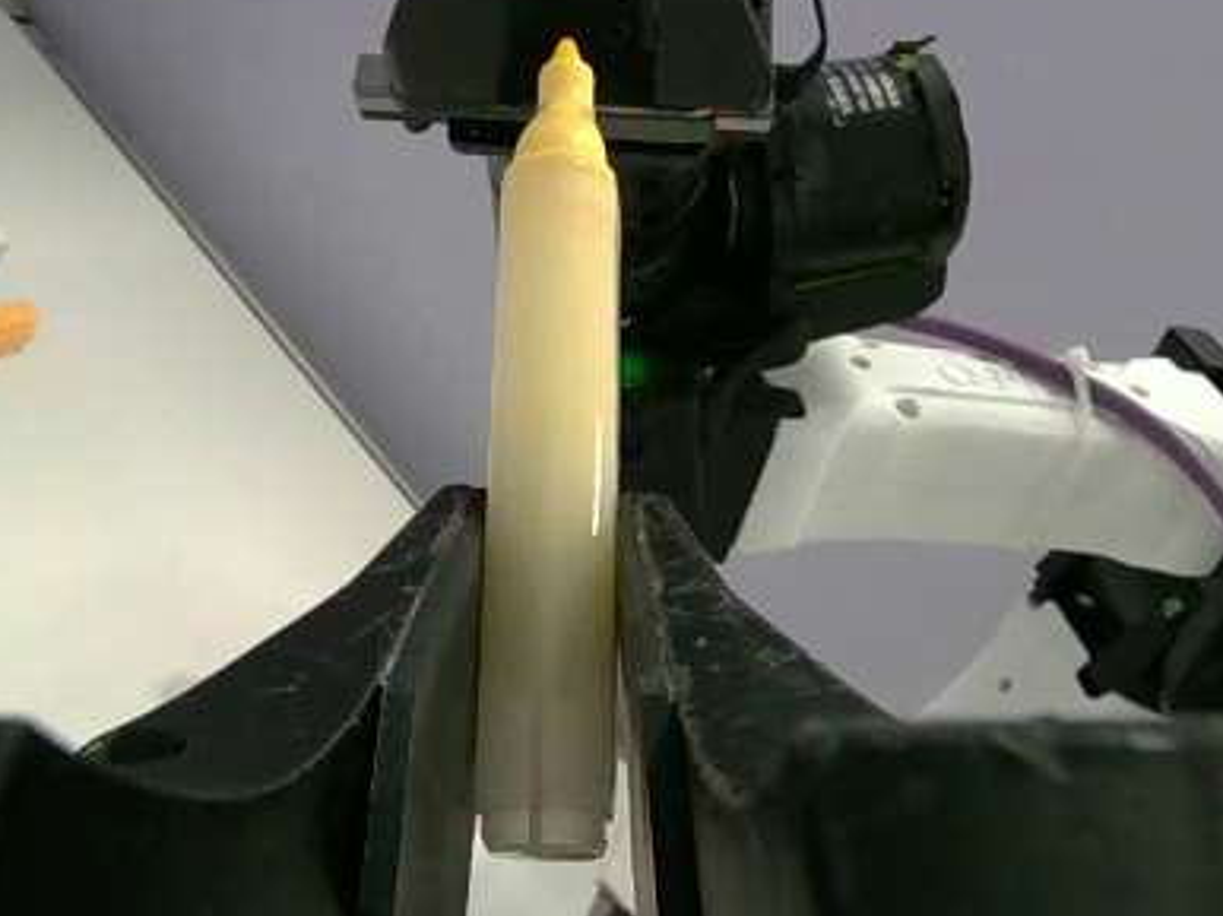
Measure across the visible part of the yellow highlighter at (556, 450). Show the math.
Physical span ≈ 1.3 cm
Edges: (492, 448), (615, 452)
Apparent span = √((615 - 492)² + (452 - 448)²) = 123 px
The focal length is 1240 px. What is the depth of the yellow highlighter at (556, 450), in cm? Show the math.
Depth = focal length × physical span / apparent span = 1240 × 1.3 / 123 = 13.1 cm
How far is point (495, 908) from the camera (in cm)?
10.5
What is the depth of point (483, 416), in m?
0.882
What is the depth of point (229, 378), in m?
0.772
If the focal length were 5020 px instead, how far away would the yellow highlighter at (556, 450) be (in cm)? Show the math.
Depth = focal length × physical span / apparent span = 5020 × 1.3 / 123 = 53.1 cm
